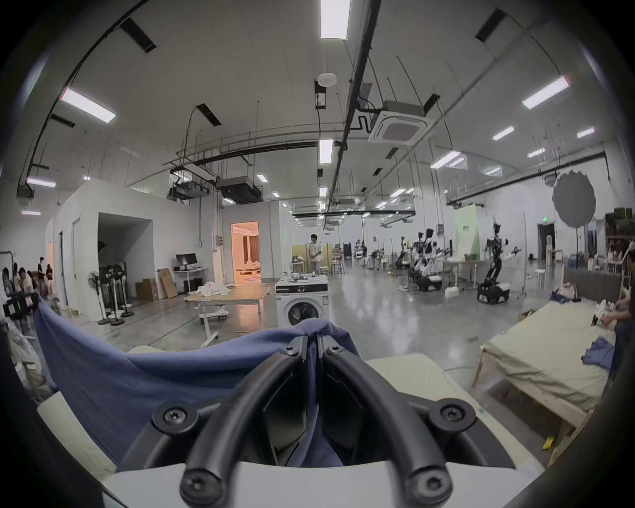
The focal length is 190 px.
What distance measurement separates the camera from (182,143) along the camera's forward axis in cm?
505.2

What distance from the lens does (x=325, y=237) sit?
8.554 meters

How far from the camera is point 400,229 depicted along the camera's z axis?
8145mm

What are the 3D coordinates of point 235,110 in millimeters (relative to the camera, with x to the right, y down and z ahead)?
(-2356, -4163, 4176)

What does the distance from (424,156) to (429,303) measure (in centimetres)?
590.1

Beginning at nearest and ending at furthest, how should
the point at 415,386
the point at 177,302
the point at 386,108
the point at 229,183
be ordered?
the point at 415,386 → the point at 386,108 → the point at 177,302 → the point at 229,183

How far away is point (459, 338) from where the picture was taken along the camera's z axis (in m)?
1.887

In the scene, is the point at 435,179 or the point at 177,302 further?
the point at 435,179

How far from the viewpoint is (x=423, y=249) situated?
4.858 m

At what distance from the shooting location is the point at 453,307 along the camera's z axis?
115.60 inches

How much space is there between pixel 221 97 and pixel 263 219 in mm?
4487

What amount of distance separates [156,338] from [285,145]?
4.824 metres

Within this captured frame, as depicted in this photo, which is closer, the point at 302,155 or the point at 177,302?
the point at 177,302

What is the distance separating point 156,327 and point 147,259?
3.008 metres

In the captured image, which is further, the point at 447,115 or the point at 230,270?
the point at 230,270

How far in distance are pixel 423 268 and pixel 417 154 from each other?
187.44 inches

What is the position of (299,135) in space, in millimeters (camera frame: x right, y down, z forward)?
(-629, -4163, 5878)

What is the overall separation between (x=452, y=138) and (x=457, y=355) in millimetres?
7834

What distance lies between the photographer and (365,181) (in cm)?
878.8

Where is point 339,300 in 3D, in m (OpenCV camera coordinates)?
(0.524, 1.085, 4.409)

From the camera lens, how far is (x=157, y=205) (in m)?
4.345

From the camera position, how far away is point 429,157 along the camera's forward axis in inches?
241.10

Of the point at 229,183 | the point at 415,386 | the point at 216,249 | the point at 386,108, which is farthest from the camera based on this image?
the point at 216,249
